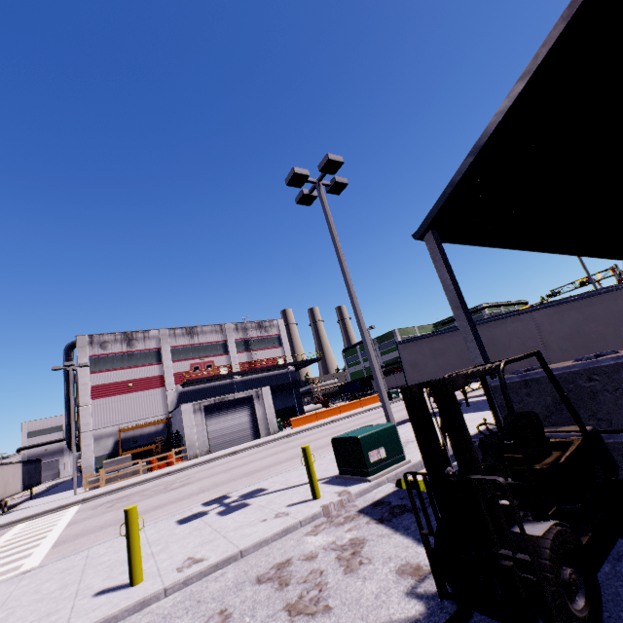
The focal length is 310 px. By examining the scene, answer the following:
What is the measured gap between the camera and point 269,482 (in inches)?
412

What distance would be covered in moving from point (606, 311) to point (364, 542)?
12.0 m

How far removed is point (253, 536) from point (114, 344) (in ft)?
117

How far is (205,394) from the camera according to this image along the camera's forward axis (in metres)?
37.8

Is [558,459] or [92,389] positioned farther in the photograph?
[92,389]

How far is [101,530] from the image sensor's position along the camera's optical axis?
11.2m

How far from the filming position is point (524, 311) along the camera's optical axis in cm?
1324

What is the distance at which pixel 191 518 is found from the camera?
855cm

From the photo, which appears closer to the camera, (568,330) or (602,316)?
(602,316)

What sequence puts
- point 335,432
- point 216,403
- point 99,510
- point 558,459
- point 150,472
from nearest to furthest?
1. point 558,459
2. point 99,510
3. point 335,432
4. point 150,472
5. point 216,403

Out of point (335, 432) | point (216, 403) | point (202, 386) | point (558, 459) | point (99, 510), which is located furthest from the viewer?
point (202, 386)

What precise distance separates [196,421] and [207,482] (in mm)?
14827

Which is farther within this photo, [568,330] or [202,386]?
[202,386]

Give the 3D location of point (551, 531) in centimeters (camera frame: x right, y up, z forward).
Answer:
(209, -192, 271)

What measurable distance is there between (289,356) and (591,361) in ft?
137

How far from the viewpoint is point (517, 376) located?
5242 mm

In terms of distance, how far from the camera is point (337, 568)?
175 inches

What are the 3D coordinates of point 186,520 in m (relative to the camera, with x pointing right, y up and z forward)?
(-3.41, -5.69, 8.48)

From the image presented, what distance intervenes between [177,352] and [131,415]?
819 centimetres

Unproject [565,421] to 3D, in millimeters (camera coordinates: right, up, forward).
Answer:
(3813, -1647, 4684)

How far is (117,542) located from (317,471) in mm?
5697

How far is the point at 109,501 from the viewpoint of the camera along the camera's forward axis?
17469 mm

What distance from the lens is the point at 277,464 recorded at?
15.1 meters
